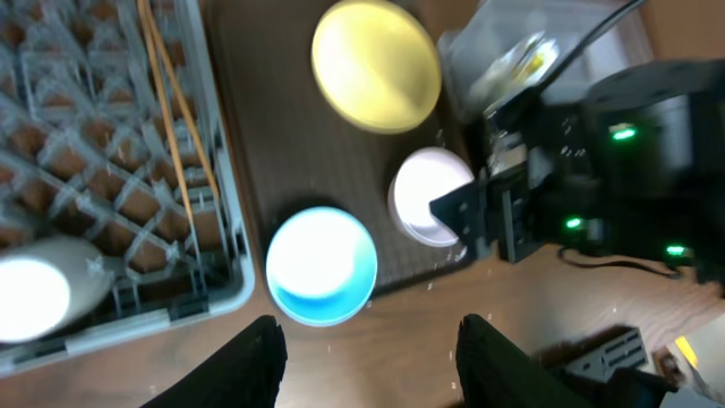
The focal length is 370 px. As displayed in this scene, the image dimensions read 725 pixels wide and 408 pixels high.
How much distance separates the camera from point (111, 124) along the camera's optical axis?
1.196 feet

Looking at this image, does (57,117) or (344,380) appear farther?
(344,380)

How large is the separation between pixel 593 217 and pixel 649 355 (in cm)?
55.9

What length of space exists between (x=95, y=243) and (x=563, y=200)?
41.1 centimetres

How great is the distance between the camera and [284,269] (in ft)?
1.361

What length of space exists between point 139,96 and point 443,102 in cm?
38.5

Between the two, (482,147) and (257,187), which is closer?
(257,187)

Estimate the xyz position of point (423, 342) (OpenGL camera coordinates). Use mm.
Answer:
(74, -176, -469)

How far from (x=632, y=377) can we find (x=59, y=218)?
62.3cm

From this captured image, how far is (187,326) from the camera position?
37.3 centimetres

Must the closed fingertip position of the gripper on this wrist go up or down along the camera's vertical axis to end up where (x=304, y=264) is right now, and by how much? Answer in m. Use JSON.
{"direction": "down", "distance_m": 0.035}

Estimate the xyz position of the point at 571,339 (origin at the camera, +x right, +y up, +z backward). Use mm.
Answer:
(318, -208, -564)

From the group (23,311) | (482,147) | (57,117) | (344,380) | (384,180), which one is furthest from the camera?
(482,147)

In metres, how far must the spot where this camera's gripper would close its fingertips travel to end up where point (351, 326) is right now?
0.361

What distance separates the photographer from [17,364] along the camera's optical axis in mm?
250

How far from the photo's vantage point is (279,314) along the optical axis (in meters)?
0.409

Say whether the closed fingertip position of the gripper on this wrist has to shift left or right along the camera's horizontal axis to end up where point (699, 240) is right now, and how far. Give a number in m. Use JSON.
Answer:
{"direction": "right", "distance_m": 0.183}

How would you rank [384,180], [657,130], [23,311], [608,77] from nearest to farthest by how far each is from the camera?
[657,130]
[608,77]
[23,311]
[384,180]

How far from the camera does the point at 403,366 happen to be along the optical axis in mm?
455

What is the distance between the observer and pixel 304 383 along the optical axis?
0.408 metres

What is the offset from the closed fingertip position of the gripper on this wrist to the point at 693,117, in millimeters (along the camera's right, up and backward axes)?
(157, 75, -78)

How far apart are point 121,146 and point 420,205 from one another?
1.140 feet

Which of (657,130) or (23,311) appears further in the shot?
(23,311)

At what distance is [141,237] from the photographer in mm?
358

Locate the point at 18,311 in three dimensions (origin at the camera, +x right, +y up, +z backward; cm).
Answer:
(-23.6, -7.2, -24.8)

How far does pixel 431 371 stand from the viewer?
18.42 inches

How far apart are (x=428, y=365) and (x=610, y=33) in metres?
0.623
